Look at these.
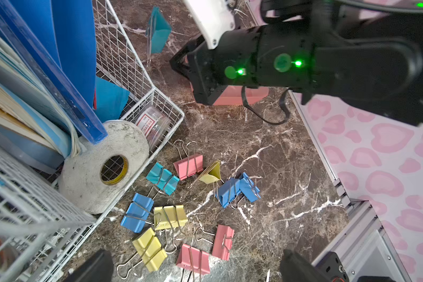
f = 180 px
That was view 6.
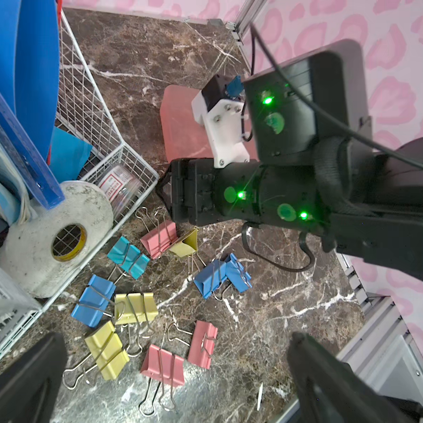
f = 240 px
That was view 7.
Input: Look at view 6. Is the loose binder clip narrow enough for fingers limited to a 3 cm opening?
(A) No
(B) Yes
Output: (A) No
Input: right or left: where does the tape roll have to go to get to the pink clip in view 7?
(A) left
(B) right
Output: (B) right
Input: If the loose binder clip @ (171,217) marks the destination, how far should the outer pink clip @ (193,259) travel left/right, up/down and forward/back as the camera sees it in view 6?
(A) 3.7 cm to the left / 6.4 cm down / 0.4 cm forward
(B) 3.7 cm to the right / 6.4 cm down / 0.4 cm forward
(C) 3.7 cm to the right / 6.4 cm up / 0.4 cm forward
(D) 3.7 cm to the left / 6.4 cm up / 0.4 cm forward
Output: (D) 3.7 cm to the left / 6.4 cm up / 0.4 cm forward
